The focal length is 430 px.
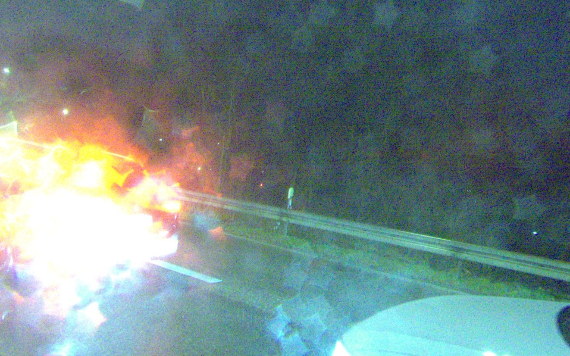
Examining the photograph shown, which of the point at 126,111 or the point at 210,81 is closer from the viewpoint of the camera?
the point at 210,81

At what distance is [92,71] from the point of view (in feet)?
136

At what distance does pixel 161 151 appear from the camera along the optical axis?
906 inches

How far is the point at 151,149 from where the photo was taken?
733 inches

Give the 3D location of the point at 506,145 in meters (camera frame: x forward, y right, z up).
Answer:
(14.67, 7.84, 1.13)

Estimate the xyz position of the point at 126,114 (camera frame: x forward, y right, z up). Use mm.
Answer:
(22036, -8019, 3098)

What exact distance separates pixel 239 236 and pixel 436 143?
6331 mm

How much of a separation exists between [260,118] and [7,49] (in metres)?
35.4

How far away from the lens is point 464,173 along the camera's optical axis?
14296 millimetres

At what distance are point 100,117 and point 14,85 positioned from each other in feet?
58.2

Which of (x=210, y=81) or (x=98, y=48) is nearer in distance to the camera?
(x=210, y=81)

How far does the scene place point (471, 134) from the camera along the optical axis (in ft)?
40.4

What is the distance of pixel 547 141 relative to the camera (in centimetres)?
2468

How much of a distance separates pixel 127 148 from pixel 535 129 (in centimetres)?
2441

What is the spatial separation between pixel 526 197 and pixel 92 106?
24365 mm

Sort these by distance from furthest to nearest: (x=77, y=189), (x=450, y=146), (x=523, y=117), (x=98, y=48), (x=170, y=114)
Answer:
(x=98, y=48), (x=523, y=117), (x=170, y=114), (x=450, y=146), (x=77, y=189)

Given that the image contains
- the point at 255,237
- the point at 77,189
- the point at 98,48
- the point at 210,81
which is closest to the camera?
the point at 77,189

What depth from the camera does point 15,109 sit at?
35.9 meters

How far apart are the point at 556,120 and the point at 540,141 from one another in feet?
5.30

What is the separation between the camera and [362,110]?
1534cm

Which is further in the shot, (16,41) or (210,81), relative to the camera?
(16,41)

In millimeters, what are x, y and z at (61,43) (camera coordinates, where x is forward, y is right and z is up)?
(35121, -17925, 10384)

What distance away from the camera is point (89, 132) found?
22514mm
